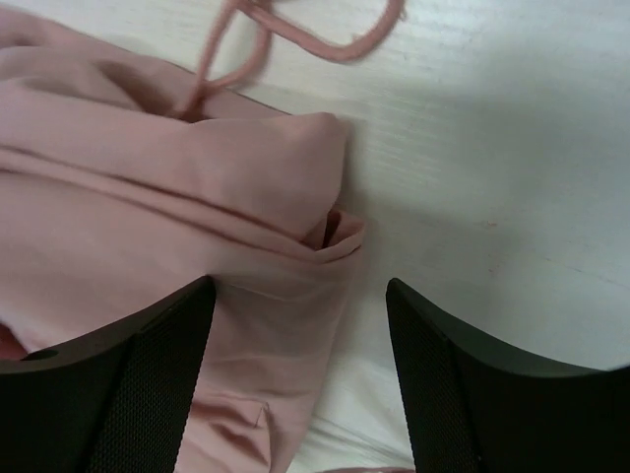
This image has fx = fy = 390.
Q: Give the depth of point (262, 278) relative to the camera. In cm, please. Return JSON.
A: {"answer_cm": 14.1}
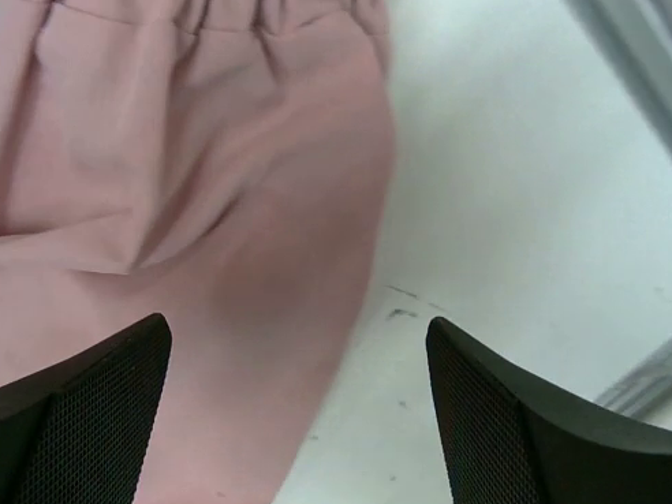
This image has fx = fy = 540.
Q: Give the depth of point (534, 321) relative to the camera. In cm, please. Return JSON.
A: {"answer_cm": 28.2}
